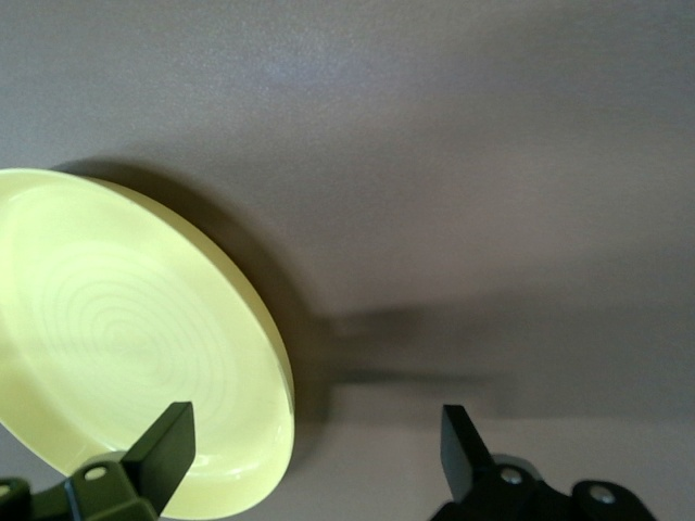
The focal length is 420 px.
distance camera to the surface at (599, 58) (centimetres) = 10.7
Distance (the surface at (642, 290), the surface at (599, 58)) (centimetres) = 7.0
the surface at (237, 383) depth (centimetres) = 18.6
range to the surface at (343, 248) (centimetres) = 14.8
farther-by the surface at (60, 261) vs the surface at (642, 290) (centimetres) = 5.7
camera-nearest of the surface at (454, 243) and the surface at (387, 352) = surface at (454, 243)
d(the surface at (343, 248), the surface at (237, 383)) (centimetres) = 8.5
